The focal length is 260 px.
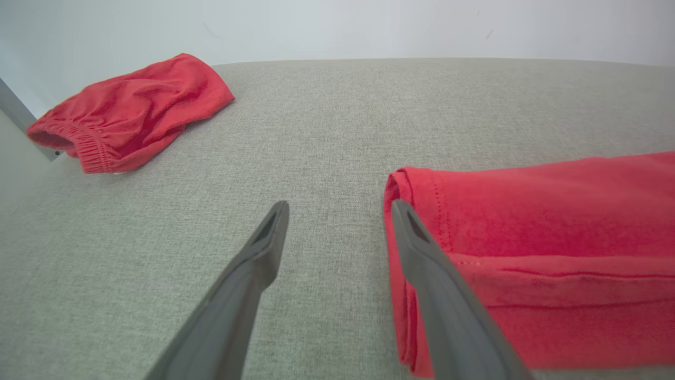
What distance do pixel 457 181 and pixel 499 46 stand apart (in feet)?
1.771

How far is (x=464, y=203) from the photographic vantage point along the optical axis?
13.9cm

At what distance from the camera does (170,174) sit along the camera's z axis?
0.203 meters

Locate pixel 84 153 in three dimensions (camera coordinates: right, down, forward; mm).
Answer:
(-190, -37, 184)

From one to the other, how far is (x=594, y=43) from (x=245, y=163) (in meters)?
0.721

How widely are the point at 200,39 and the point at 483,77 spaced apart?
566 mm

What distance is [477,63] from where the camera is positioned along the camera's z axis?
0.322m

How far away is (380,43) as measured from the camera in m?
0.522

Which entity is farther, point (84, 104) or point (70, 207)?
point (84, 104)

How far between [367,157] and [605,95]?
267 millimetres

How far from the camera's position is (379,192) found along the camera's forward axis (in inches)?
6.88

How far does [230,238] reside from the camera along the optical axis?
0.163 m

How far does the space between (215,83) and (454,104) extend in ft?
0.800

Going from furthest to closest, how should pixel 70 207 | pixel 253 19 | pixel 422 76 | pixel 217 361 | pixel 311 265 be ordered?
pixel 253 19 > pixel 422 76 > pixel 70 207 > pixel 311 265 > pixel 217 361

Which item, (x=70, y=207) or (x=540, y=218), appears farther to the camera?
(x=70, y=207)

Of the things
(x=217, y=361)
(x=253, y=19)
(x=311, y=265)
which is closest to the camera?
(x=217, y=361)

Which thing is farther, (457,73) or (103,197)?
(457,73)

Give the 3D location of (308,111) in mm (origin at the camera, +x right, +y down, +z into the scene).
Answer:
(-28, -88, 248)

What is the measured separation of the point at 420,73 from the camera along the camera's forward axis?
0.985 feet

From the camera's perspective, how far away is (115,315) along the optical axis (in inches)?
5.45

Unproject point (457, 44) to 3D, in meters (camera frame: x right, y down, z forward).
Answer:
(0.246, -0.324, 0.513)

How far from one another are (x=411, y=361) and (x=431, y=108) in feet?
0.684

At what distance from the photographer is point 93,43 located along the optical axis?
1.799ft
